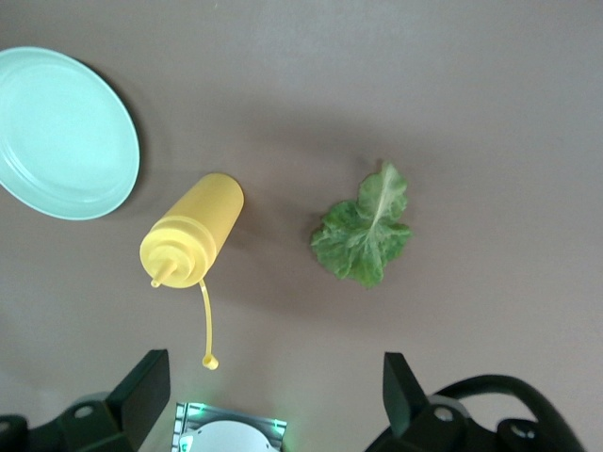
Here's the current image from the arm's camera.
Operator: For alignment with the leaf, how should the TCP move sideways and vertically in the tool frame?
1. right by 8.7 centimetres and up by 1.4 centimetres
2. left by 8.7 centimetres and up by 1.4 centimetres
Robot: 1
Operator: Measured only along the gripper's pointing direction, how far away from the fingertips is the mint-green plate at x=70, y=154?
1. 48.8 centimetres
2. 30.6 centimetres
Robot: 2
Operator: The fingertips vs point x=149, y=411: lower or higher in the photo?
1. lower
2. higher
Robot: 2
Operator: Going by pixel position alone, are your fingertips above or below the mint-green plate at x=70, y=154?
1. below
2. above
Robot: 1
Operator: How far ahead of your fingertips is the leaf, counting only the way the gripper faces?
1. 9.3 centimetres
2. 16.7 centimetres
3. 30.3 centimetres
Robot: 3
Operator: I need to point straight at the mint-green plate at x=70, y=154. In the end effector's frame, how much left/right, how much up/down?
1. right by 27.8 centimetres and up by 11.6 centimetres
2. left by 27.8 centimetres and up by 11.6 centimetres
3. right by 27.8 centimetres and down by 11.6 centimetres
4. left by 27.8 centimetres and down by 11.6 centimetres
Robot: 2
